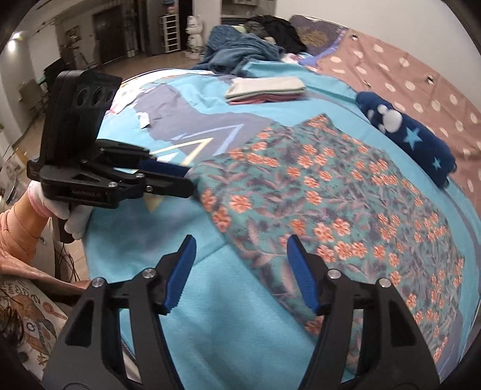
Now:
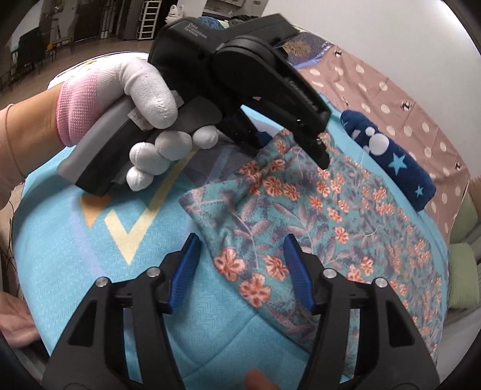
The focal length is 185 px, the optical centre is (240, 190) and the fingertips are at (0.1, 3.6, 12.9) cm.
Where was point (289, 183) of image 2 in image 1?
[270, 157]
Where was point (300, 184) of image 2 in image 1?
[281, 158]
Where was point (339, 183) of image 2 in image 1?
[326, 157]
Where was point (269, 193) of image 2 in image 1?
[249, 163]
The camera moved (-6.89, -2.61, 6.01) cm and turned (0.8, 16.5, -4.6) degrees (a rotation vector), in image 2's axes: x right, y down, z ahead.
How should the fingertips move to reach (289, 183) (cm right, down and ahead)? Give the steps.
Match in image 1: (270, 157)
Lens distortion: small
Corrected for the turn = (270, 157) rotated by (-0.8, -16.5, 4.6) degrees = (219, 160)
Disparity in x = 219 - 289 = -70 px
Pixels from centre = 219 - 240 = -21 px
Depth = (focal length * move right - pixels from centre * move ahead) / disparity = (185 * (-6.89) - (-21) * 6.01) / (-70) = (-1274.65 - (-126.21)) / (-70) = -1148.44 / (-70) = 16.4 cm
Right of the camera = (x - centre x) * depth / focal length = (289 - 240) * 16.4 / 185 = 4.3 cm
Down from the camera = (y - centre y) * depth / focal length = (183 - 190) * 16.4 / 185 = -0.6 cm
From the fingertips = (right, down, depth) - fingertips = (4.3, -0.6, 16.4) - (0.1, 3.6, 12.9) = (4.2, -4.2, 3.5) cm
Between the fingers? no
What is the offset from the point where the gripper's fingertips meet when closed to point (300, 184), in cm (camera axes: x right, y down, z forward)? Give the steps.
Match in image 1: (281, 158)
Lens distortion: small
Corrected for the turn = (281, 158) rotated by (-0.8, -16.5, 4.6) degrees = (229, 163)
Disparity in x = 229 - 300 = -71 px
Pixels from centre = 229 - 240 = -11 px
Depth = (focal length * move right - pixels from centre * move ahead) / disparity = (185 * (-6.89) - (-11) * 6.01) / (-71) = (-1274.65 - (-66.11)) / (-71) = -1208.54 / (-71) = 17.0 cm
Right of the camera = (x - centre x) * depth / focal length = (300 - 240) * 17.0 / 185 = 5.5 cm
Down from the camera = (y - centre y) * depth / focal length = (184 - 190) * 17.0 / 185 = -0.6 cm
From the fingertips = (right, down, depth) - fingertips = (5.5, -0.6, 17.0) - (0.1, 3.6, 12.9) = (5.4, -4.2, 4.1) cm
Between the fingers? no
